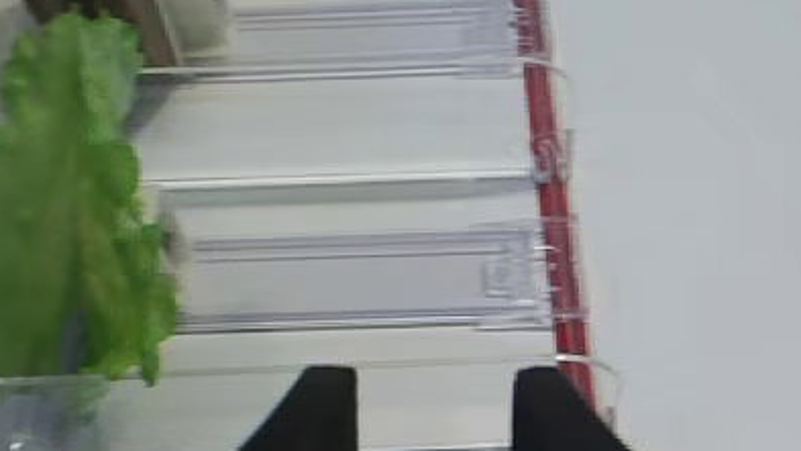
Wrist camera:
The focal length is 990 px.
teleop check: sideways distance from claw to the lettuce (m)?
Answer:
left 0.101 m
how much further does the gripper need to advance to be level with the lettuce
(in m)
Answer:
0.142 m
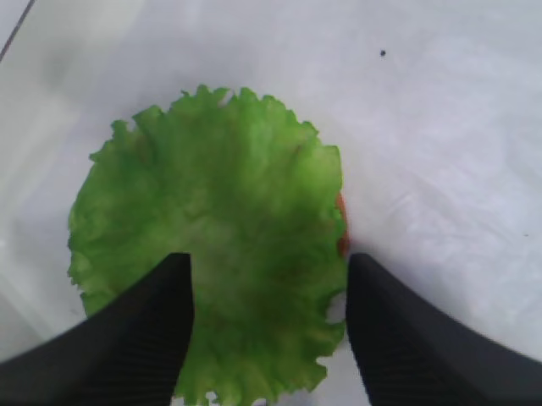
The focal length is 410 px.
teleop check: sideways distance from claw to the lettuce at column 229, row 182 (m)?
Answer:
left 0.015 m
how much further does the gripper need to advance to be level with the lettuce
(in m)
Answer:
0.036 m
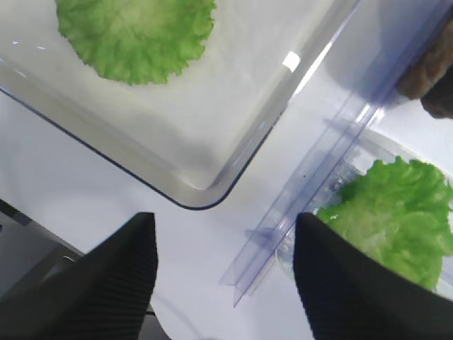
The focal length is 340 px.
teleop check: sideways distance from claw to the lettuce at column 137, row 42 (m)?
Answer:
left 0.064 m
how much further does the gripper need to advance to be level with the lettuce at column 137, row 42
(in m)
Answer:
0.158 m
